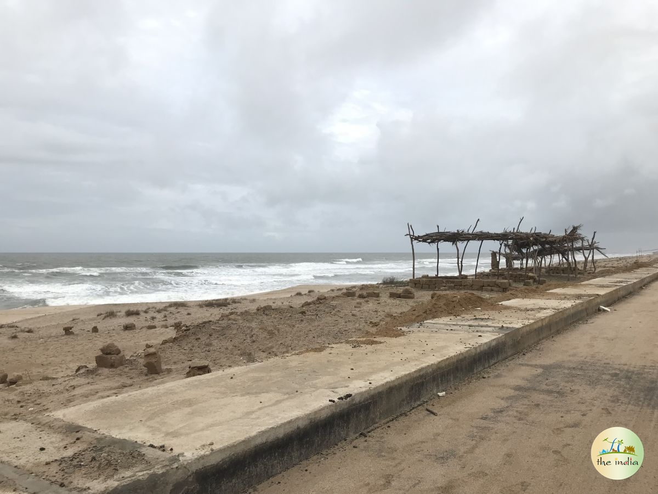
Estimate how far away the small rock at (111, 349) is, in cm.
748.0
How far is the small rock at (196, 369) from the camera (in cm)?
571.1
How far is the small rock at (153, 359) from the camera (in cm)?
669.9
